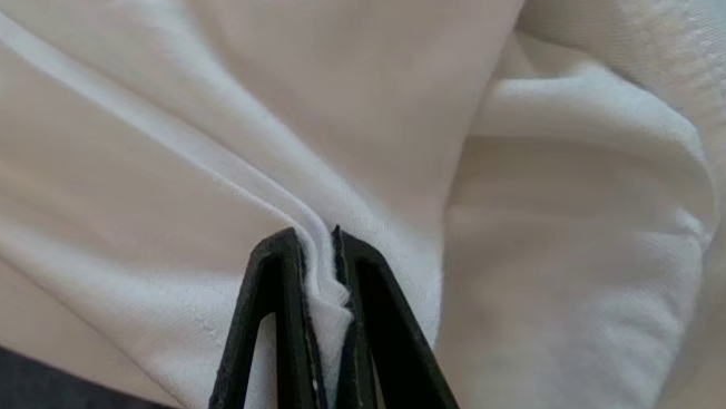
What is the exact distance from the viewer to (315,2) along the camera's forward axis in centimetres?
12.4

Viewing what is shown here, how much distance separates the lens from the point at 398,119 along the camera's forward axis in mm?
125

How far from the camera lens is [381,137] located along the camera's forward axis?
0.126 m

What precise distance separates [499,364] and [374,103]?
0.163 feet

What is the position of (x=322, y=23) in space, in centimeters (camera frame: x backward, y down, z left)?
(-12.5, -3.0, 0.7)

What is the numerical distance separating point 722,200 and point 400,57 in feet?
0.195

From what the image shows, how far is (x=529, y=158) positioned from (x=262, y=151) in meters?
0.045

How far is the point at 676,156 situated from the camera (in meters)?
0.126

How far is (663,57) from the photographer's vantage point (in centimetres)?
13.1

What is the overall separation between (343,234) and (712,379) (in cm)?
7.8

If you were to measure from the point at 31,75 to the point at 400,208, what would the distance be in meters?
0.074

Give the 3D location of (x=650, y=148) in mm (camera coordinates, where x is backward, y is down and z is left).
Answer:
(-126, -9, -46)

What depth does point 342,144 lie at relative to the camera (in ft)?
0.417

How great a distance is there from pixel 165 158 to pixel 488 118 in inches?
2.22

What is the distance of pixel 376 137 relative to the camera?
0.126 metres

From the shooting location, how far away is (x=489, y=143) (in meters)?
0.128

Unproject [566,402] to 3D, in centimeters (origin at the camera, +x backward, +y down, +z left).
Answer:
(-11.8, 3.2, -3.2)

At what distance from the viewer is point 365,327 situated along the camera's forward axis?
0.106 metres
